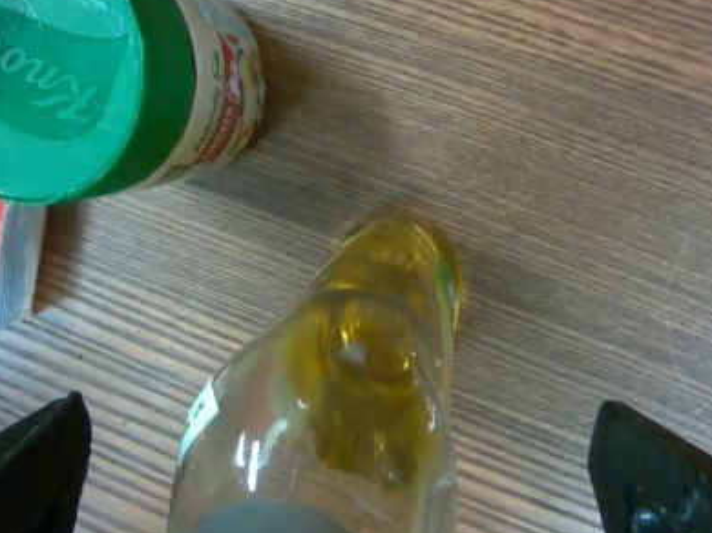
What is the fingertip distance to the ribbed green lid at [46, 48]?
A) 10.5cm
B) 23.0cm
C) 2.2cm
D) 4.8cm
A
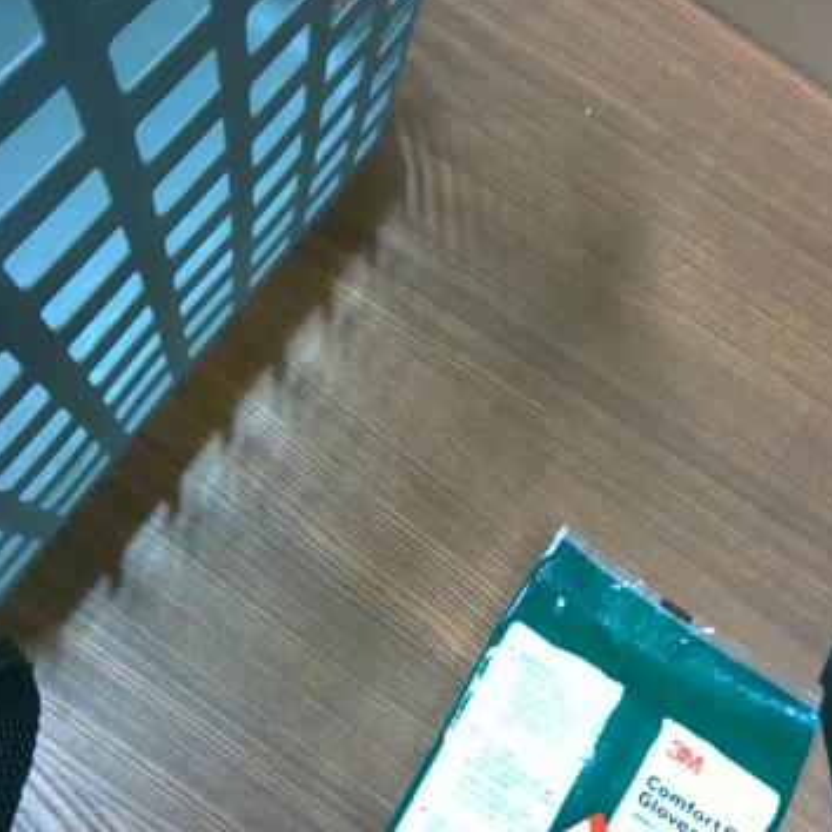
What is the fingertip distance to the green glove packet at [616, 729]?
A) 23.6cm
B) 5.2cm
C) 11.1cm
A
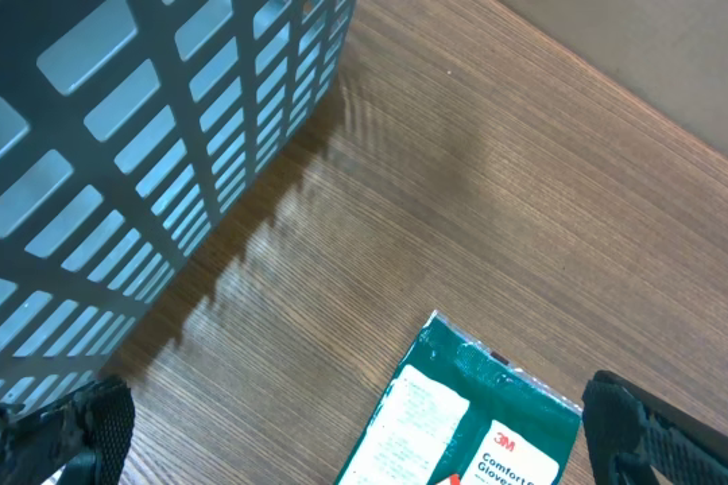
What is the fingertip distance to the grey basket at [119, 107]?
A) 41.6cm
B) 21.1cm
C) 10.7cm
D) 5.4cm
C
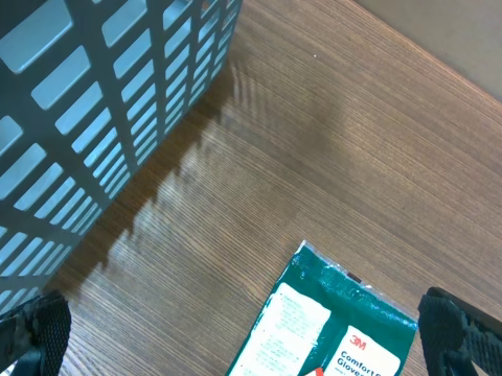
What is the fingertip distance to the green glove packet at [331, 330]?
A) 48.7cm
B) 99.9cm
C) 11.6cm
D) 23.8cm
D
